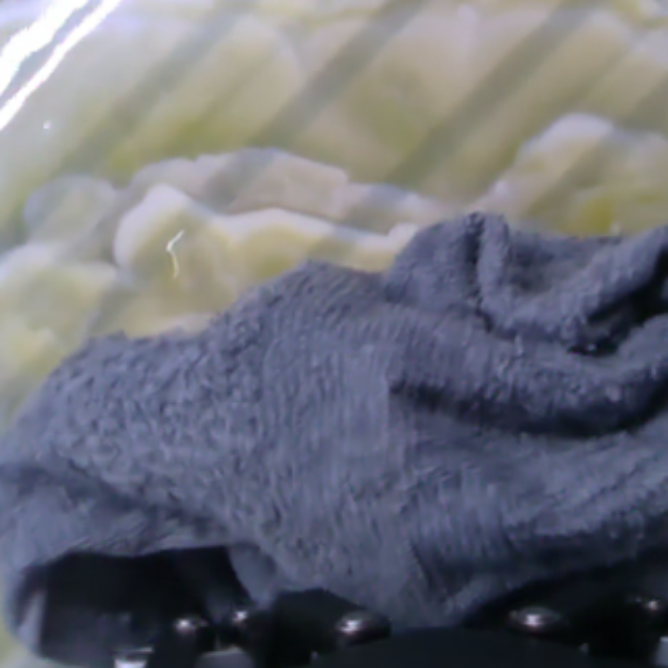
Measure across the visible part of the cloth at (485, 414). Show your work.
True size ≈ 10.1 cm
Edge pixels: (472, 610), (499, 219)
Size in the image = sqrt((499 - 472)^2 + (610 - 219)^2) = 392 px
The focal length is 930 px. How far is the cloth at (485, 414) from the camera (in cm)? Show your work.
Distance = focal length * true size / size in the image = 930 * 10.1 / 392 = 24.0 cm
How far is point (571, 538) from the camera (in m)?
0.215
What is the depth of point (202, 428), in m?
0.218
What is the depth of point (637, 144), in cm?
29.8
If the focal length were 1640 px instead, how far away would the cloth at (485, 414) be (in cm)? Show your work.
Distance = focal length * true size / size in the image = 1640 * 10.1 / 392 = 42.3 cm
